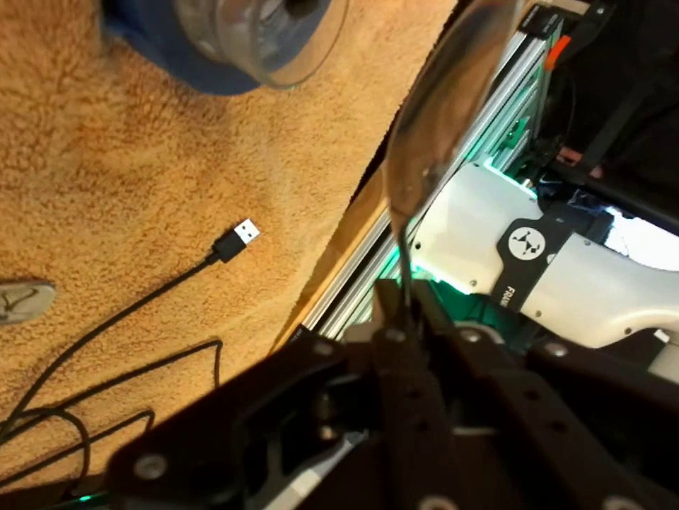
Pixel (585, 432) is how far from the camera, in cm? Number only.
9.0

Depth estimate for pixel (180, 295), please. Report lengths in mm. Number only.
314

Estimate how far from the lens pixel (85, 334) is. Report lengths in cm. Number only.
26.5

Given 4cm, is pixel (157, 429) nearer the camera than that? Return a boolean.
False

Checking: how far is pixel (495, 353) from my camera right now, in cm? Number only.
12.2

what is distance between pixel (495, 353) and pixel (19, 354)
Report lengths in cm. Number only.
21.8

